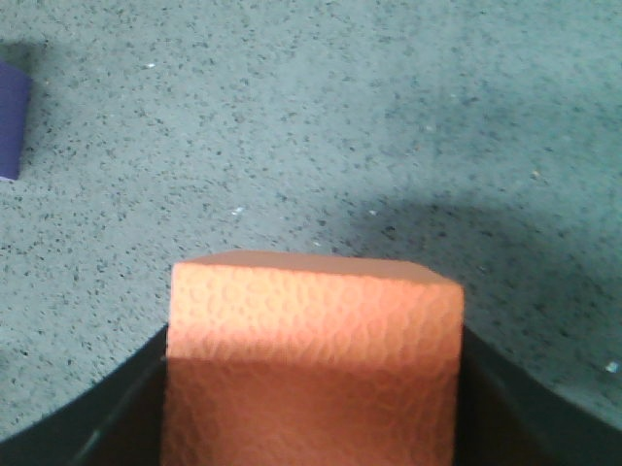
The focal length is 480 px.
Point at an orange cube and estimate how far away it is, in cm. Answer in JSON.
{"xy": [309, 359], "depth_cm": 9.7}
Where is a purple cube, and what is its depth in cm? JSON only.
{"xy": [16, 84], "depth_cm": 26.4}
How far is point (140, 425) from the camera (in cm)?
8.0
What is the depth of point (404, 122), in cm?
23.2
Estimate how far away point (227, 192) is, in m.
0.243
